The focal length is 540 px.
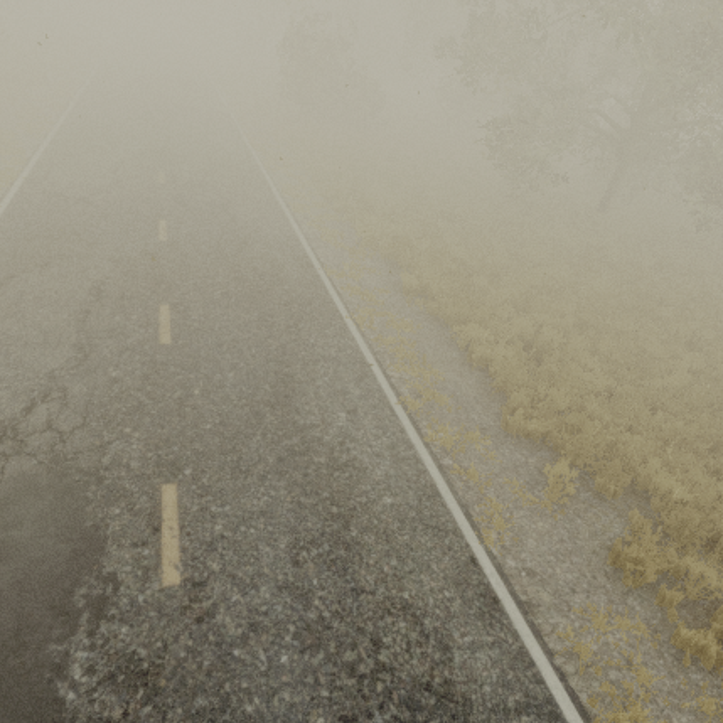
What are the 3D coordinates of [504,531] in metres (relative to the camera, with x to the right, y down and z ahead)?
(2.01, 2.37, 7.22)

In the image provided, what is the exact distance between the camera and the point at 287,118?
3173 cm

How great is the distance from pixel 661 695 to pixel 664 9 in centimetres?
2052

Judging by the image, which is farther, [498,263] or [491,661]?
[498,263]

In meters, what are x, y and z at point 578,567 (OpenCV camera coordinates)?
(2.92, 2.75, 6.85)

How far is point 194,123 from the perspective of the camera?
86.9ft

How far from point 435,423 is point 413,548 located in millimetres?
3006

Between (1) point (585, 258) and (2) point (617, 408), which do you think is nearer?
(2) point (617, 408)

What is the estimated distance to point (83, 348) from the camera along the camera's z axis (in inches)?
361

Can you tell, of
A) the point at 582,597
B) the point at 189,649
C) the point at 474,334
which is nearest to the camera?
the point at 189,649

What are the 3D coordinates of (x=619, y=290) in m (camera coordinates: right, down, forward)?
(7.79, -2.10, 15.88)

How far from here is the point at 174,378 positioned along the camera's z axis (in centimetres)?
877

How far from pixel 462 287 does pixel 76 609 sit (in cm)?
1107

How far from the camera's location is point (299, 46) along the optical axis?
29.3m

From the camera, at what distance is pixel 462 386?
10370 millimetres

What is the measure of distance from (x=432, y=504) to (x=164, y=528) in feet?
11.1

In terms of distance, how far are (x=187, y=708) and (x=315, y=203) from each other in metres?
17.1

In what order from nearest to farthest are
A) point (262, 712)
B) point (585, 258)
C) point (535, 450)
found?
1. point (262, 712)
2. point (535, 450)
3. point (585, 258)

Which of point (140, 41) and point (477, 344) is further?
point (140, 41)

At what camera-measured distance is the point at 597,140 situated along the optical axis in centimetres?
2381

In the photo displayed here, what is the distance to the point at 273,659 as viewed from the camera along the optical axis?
504 cm

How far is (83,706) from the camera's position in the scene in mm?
4523
